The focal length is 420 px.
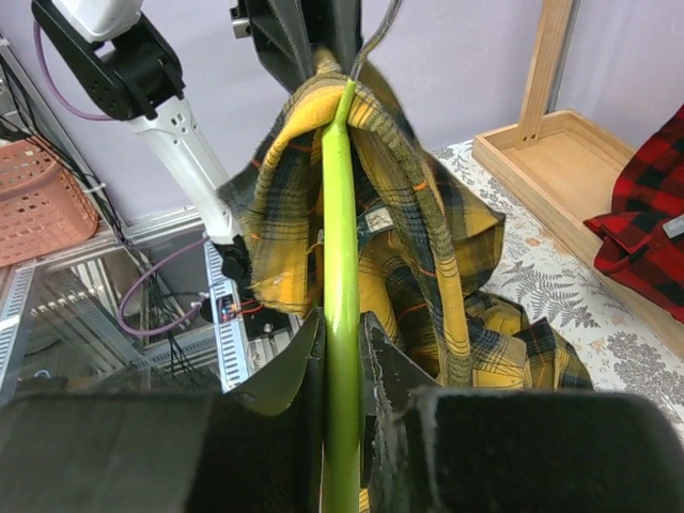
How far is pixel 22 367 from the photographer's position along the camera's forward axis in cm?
67.8

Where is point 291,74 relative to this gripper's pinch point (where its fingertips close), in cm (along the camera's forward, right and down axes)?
(8.3, -3.0, -12.3)

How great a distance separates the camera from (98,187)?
0.80 meters

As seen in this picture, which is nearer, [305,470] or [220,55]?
[305,470]

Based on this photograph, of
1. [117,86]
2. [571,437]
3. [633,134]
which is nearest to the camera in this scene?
[571,437]

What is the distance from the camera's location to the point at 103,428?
3.2cm

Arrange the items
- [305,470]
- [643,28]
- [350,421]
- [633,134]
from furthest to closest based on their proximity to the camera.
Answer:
[633,134] > [643,28] > [350,421] > [305,470]

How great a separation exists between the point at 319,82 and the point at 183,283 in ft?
2.23

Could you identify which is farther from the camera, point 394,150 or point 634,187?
point 634,187

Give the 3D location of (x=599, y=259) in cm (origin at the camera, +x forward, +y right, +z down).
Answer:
(57.3, 35.0, -0.3)

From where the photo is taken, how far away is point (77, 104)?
2.317 feet

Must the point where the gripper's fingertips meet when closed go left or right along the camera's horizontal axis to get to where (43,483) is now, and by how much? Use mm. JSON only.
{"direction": "left", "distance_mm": 21}

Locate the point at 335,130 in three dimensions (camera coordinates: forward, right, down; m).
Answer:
(0.160, -0.004, -0.050)

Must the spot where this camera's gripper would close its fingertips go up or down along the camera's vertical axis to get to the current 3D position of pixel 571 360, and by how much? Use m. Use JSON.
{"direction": "down", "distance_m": 0.099}

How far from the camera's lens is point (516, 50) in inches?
35.63

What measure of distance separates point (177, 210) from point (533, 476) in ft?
3.15

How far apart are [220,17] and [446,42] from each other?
0.44m

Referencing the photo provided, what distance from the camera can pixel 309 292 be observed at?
0.19m

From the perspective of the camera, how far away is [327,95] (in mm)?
158

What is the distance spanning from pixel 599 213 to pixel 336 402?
78.0 centimetres

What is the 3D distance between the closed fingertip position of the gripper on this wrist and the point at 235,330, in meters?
0.55

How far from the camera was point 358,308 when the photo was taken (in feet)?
0.45

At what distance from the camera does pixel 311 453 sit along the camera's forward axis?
8.4 cm

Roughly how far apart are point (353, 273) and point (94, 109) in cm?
77.8

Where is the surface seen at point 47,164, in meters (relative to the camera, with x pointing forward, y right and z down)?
(0.745, -0.537, -0.175)

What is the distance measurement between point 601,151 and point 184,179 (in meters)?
0.81

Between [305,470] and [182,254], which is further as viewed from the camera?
[182,254]
